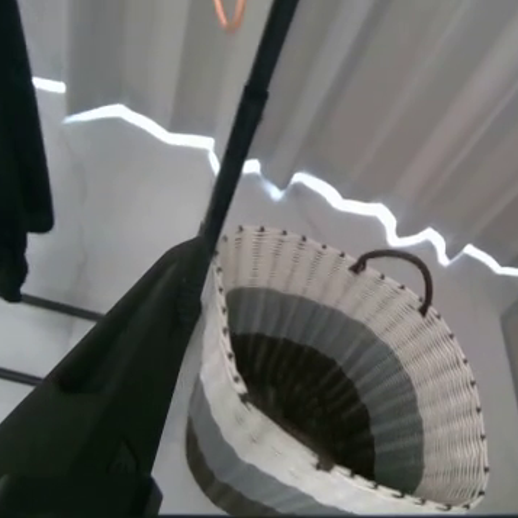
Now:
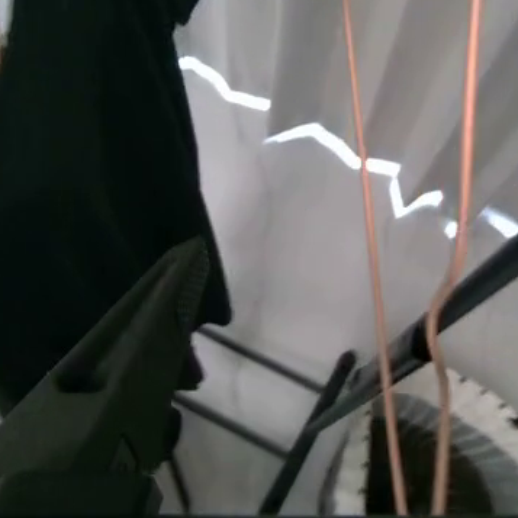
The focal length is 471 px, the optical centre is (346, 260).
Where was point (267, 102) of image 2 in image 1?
[63, 84]
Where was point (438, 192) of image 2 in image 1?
[255, 160]
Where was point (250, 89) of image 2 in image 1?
[44, 72]
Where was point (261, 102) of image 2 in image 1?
[57, 85]
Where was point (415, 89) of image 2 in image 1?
[217, 47]
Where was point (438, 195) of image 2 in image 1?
[256, 163]
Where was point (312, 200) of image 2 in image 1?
[130, 173]
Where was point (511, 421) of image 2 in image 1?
[353, 274]
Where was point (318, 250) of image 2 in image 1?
[144, 217]
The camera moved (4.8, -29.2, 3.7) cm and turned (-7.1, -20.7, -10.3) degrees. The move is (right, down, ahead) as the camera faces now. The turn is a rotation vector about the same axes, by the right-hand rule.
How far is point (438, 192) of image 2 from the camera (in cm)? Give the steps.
In image 1: (255, 160)
Lens distortion: small
Without the rotation = (255, 160) rotated by (7.1, 20.7, 10.3) degrees = (452, 97)
Parallax in y = 97 - 192 = -95 px
Pixels from centre = 97 - 260 = -163 px
Depth = (focal length * move down - pixels from centre * move ahead) / parallax = (471 * (-29.2) - (-163) * 3.7) / (-95) = (-13753.2 - (-603.1)) / (-95) = -13150.1 / (-95) = 138.4 cm
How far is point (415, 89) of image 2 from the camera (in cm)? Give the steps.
In image 1: (217, 47)
Lens distortion: small
Without the rotation = (217, 47) rotated by (7.1, 20.7, 10.3) degrees = (434, -29)
Parallax in y = -29 - 89 = -118 px
Pixels from centre = -29 - 260 = -289 px
Depth = (focal length * move down - pixels from centre * move ahead) / parallax = (471 * (-29.2) - (-289) * 3.7) / (-118) = (-13753.2 - (-1069.3)) / (-118) = -12683.9 / (-118) = 107.5 cm
